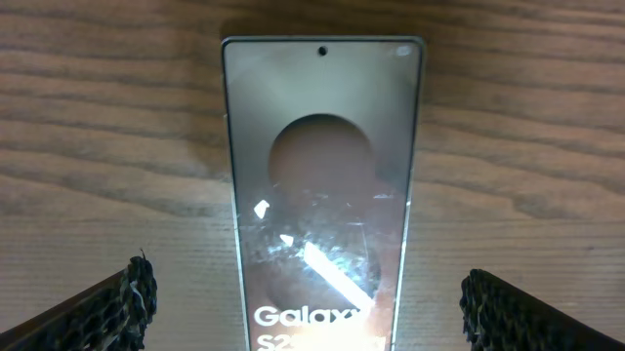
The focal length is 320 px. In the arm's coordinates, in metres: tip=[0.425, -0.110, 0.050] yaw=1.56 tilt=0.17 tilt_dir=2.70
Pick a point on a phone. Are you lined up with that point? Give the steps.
Phone: at (322, 91)
Spot straight below the gripper: (304, 218)
Gap right in the image ≈ 0.006 m
Gap up in the image ≈ 0.056 m
Image right, in the arm's axes = (cos(yaw), sin(yaw)) = (cos(1.56), sin(1.56)) = (0.011, 1.000)
Image up, in the arm's axes = (-sin(yaw), cos(yaw)) = (-1.000, 0.011)
Move = gap right * image right + gap up * image up = 0.006 * (0.011, 1.000) + 0.056 * (-1.000, 0.011) = (-0.056, 0.007) m
Target = tip + move = (0.425, -0.110) + (-0.056, 0.007) = (0.369, -0.103) m
Length of the move = sqrt((-0.056)^2 + 0.007^2) = 0.056 m
Lined up (within 0.02 m)? 0.056 >= 0.02, so no
